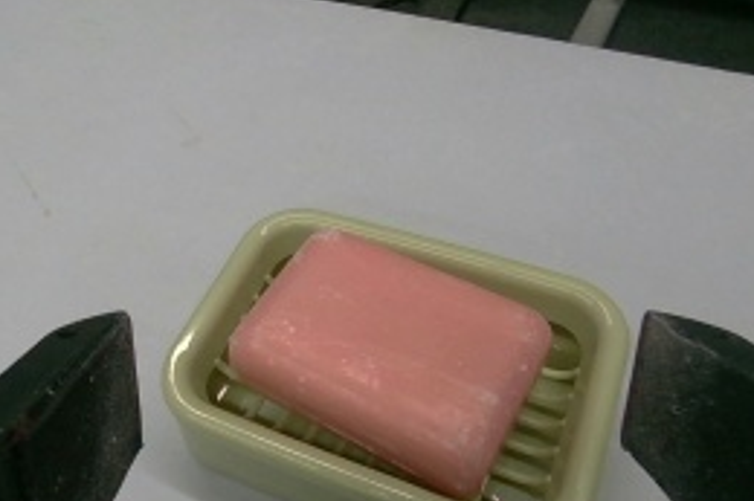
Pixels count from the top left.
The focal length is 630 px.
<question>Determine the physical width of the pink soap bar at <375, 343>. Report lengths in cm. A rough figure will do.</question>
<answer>That'd be about 7 cm.</answer>
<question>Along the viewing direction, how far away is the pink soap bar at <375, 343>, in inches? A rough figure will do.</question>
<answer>7 in from the camera.</answer>
